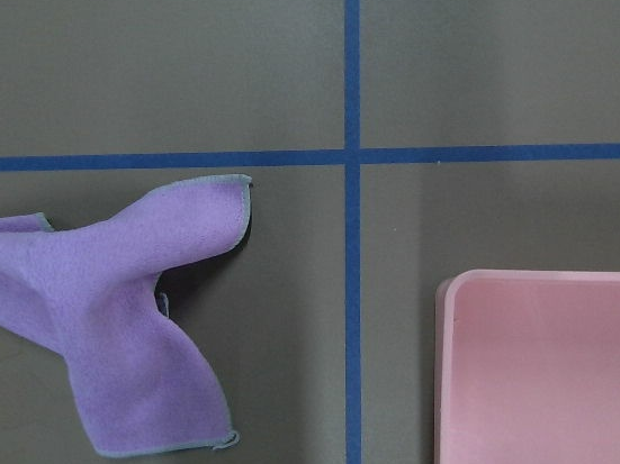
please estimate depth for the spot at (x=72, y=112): Around 36.9 centimetres.
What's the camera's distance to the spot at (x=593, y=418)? Around 32.2 centimetres.
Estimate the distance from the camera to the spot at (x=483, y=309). Around 33.1 centimetres.
